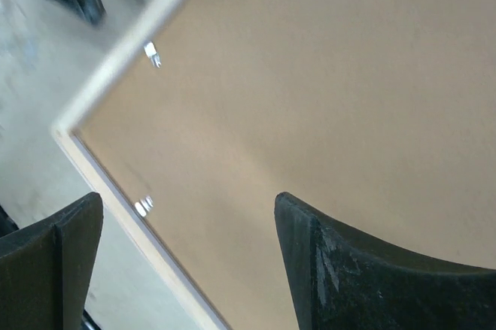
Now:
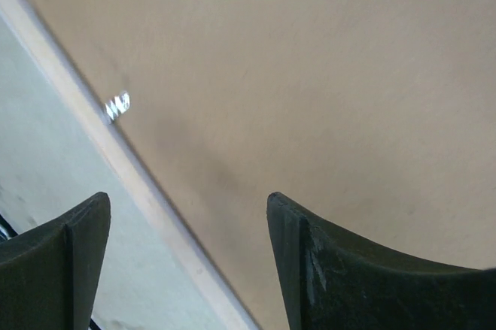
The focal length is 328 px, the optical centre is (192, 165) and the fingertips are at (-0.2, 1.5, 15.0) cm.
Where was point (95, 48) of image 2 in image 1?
[125, 166]
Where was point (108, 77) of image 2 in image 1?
[136, 186]
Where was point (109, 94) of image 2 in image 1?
[137, 199]
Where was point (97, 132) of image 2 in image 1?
[131, 228]
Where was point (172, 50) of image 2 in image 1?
[180, 163]
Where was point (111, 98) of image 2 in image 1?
[138, 202]
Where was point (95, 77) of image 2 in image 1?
[127, 187]
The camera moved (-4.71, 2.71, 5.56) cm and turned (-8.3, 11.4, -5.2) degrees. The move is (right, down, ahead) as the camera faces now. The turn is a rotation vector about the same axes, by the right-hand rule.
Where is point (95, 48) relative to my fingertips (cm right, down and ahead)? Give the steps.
In image 1: (125, 166)
Lens distortion: small
With the camera's turn undone = (125, 166) rotated by (8.3, -11.4, 5.2) degrees = (54, 107)
Shift in y = 107 - 48 = 59 px
Pixels from centre = 107 - 165 = -58 px
Depth = (focal length * move down - pixels from centre * move ahead) / shift = (328 * 2.71 - (-58) * 5.56) / 59 = (888.88 - (-322.48)) / 59 = 1211.36 / 59 = 20.5 cm
Right of the camera = (x - centre x) * depth / focal length = (95 - 192) * 20.5 / 328 = -6.1 cm
Down from the camera = (y - centre y) * depth / focal length = (48 - 165) * 20.5 / 328 = -7.3 cm
Offset = (right, down, depth) - fingertips = (-6.1, -7.3, 20.5) - (-0.2, 1.5, 15.0) = (-5.9, -8.8, 5.5) cm
Would closing now pinch that exact spot? no
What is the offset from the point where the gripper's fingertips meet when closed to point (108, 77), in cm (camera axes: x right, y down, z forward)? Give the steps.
In image 1: (136, 186)
Lens distortion: small
With the camera's turn undone = (136, 186) rotated by (8.3, -11.4, 5.2) degrees = (66, 130)
Shift in y = 130 - 77 = 53 px
Pixels from centre = 130 - 165 = -35 px
Depth = (focal length * move down - pixels from centre * move ahead) / shift = (328 * 2.71 - (-35) * 5.56) / 53 = (888.88 - (-194.6)) / 53 = 1083.48 / 53 = 20.4 cm
Right of the camera = (x - centre x) * depth / focal length = (108 - 192) * 20.4 / 328 = -5.2 cm
Down from the camera = (y - centre y) * depth / focal length = (77 - 165) * 20.4 / 328 = -5.5 cm
Offset = (right, down, depth) - fingertips = (-5.2, -5.5, 20.4) - (-0.2, 1.5, 15.0) = (-5.0, -7.0, 5.4) cm
Would closing now pinch that exact spot? no
